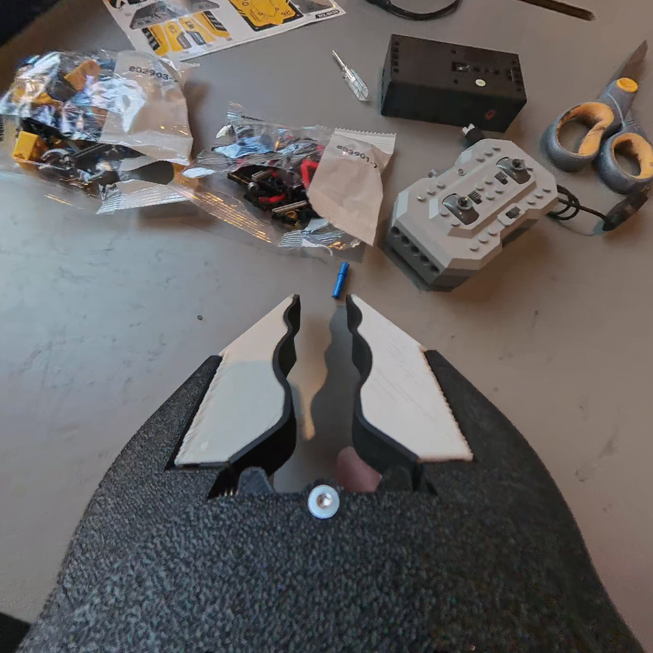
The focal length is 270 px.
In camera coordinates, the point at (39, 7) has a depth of 22cm.
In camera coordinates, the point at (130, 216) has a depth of 18cm.
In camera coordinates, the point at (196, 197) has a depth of 17cm.
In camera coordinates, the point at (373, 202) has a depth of 17cm.
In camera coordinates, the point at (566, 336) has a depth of 17cm.
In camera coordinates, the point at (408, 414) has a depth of 7cm.
